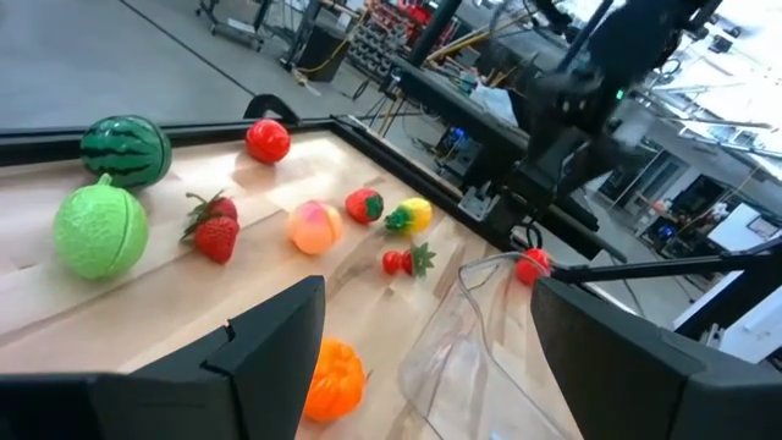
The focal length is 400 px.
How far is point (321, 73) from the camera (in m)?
3.855
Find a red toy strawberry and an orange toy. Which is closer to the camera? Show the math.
Red toy strawberry: at (364, 201), depth ≈ 49.3 cm
Orange toy: at (313, 220), depth ≈ 37.7 cm
Depths: 37.7 < 49.3
Closer: orange toy
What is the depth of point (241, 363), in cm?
6.1
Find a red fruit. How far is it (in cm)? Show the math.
Location: (266, 138)
Endpoints: (252, 126), (283, 157)
Span in pixels = √((283 - 252)² + (157 - 126)²) = 44 px
Real span ≈ 5.2 cm
Depth = focal length · real span / span in pixels = 400 · 5.2 / 44 = 47.3 cm
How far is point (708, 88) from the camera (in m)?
3.681
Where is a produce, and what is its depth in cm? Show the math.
Location: (102, 227)
Endpoints: (67, 199), (133, 265)
Span in pixels = √((133 - 67)² + (265 - 199)²) = 93 px
Real span ≈ 5.6 cm
Depth = focal length · real span / span in pixels = 400 · 5.6 / 93 = 24.1 cm
